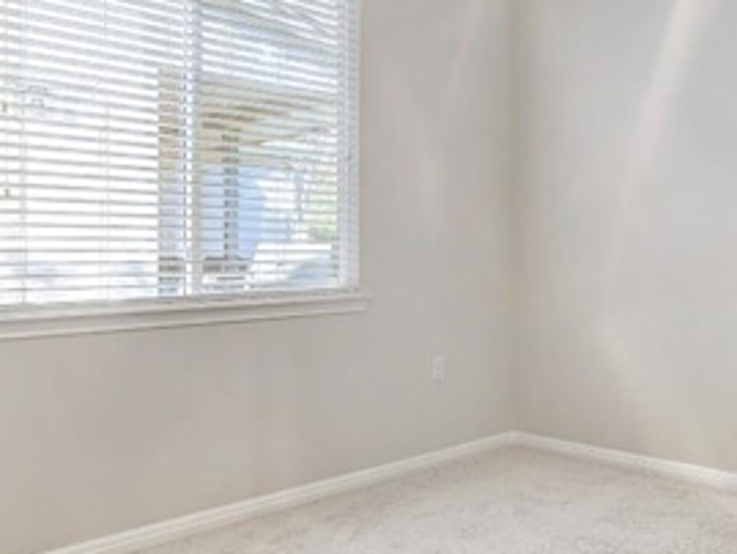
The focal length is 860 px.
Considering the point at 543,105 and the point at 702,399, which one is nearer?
the point at 702,399

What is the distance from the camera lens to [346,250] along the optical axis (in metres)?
3.72

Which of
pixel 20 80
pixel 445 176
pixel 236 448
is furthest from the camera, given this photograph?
pixel 445 176

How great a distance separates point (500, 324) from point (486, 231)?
48cm

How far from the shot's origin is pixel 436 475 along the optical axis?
12.5 ft

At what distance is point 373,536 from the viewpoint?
10.0 feet

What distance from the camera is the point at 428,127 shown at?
3.95 meters

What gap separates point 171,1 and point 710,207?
225 centimetres

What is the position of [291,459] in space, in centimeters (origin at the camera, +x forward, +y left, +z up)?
(351, 28, -72)

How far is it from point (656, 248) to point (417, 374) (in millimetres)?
1224

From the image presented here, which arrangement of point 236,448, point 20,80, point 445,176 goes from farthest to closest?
point 445,176, point 236,448, point 20,80

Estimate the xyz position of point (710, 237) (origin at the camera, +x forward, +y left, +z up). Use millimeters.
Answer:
(3465, -1460, 168)

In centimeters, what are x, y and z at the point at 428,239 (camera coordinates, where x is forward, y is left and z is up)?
(398, -29, 17)

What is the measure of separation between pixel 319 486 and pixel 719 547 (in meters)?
1.59

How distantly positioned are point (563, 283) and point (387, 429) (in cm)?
109

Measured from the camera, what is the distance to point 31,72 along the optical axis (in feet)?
9.31

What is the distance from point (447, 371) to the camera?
160 inches

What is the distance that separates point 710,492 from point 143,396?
7.25ft

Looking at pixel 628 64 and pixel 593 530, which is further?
pixel 628 64

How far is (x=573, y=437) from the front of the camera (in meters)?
4.08

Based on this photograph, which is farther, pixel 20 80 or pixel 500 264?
pixel 500 264

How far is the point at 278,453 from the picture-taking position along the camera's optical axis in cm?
347

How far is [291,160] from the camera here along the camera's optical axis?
351 centimetres
